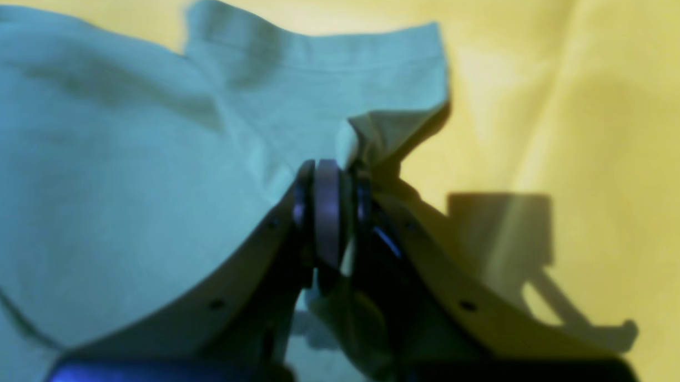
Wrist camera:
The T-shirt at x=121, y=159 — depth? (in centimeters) 16 centimetres.
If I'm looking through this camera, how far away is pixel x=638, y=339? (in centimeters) 14 centimetres.
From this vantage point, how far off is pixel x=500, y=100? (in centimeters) 15 centimetres.
